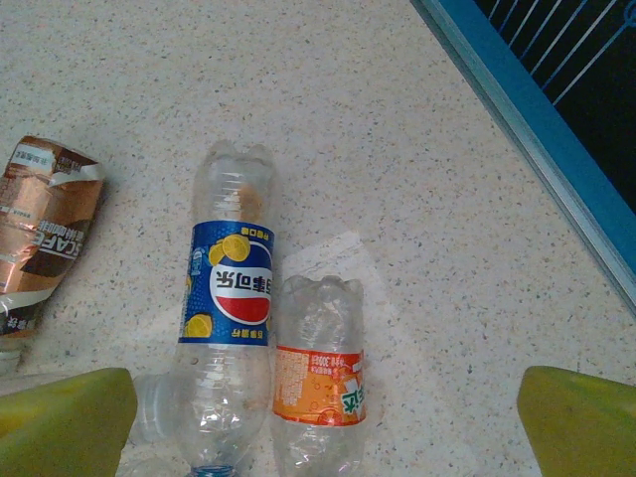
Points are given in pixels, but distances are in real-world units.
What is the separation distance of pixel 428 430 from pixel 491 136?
24.1 centimetres

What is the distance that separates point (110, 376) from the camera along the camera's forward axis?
0.084 m

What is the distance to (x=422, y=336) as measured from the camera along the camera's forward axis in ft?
0.928

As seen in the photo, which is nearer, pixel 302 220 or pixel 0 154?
pixel 302 220

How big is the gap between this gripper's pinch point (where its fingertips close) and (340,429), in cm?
14.9

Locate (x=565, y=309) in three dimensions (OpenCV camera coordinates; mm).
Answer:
(183, 50, 287)

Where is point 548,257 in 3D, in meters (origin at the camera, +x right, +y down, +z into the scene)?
(0.177, 0.012, 0.299)

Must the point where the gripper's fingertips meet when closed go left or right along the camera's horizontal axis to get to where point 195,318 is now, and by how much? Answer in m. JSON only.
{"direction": "left", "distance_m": 0.076}

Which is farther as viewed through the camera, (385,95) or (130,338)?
(385,95)

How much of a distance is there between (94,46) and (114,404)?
15.68 inches

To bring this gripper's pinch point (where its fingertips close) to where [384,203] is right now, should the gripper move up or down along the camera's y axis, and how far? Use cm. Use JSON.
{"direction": "up", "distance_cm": 6.6}

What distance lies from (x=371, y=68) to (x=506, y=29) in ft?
0.445

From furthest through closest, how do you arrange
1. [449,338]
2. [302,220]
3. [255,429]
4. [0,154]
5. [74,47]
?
[74,47], [0,154], [302,220], [449,338], [255,429]

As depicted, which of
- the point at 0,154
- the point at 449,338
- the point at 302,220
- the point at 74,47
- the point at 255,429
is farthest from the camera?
the point at 74,47

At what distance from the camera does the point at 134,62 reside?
36.2cm

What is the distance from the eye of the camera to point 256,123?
33.9 centimetres

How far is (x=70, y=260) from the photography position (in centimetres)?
28.2

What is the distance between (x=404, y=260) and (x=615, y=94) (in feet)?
0.668

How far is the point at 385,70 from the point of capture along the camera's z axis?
13.96 inches

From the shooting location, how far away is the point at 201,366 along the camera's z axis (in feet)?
0.749

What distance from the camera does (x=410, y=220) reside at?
31.0 centimetres

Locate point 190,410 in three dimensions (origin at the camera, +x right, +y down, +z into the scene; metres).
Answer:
(-0.075, 0.098, 0.225)

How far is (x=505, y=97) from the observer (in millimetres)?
347

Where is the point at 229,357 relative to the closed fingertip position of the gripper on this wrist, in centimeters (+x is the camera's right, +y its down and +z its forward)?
(-5.5, 3.3, 13.7)

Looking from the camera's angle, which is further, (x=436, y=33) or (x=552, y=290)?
(x=436, y=33)

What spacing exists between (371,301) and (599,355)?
0.550 feet

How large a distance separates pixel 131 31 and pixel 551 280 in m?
0.435
